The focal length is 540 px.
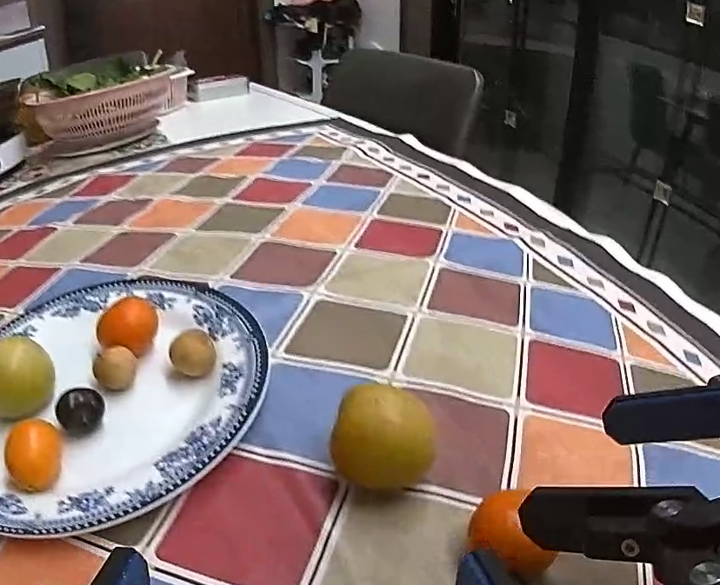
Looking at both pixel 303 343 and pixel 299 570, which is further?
pixel 303 343

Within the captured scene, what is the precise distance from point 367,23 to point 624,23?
1159 millimetres

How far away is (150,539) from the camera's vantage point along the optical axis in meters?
0.21

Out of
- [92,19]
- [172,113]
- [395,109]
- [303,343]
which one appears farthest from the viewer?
[92,19]

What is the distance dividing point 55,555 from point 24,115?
806 mm

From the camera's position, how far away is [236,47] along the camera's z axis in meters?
2.32

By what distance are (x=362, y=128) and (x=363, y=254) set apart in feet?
1.43

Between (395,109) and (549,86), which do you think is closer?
(395,109)

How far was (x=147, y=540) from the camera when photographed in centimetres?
20.7

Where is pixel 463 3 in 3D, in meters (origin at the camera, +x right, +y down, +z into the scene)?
(0.399, -1.091, 1.762)

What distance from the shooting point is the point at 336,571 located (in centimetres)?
20.1

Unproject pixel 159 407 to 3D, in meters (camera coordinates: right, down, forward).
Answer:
(-0.111, 0.061, 0.277)

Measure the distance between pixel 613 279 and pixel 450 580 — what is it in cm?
33.3

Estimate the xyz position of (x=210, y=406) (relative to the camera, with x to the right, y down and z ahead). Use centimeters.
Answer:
(-7.9, 5.9, 27.1)

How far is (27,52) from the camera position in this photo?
1503mm

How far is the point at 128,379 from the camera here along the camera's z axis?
285mm

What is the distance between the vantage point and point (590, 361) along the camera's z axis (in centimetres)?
33.7

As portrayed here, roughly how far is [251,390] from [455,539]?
13.0 centimetres

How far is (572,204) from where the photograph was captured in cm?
157.9

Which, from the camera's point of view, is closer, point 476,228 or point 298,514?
point 298,514

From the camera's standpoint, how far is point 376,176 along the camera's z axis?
613mm

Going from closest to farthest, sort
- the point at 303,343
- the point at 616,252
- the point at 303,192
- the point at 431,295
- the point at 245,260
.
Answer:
1. the point at 303,343
2. the point at 431,295
3. the point at 245,260
4. the point at 616,252
5. the point at 303,192

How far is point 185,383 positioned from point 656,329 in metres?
0.35
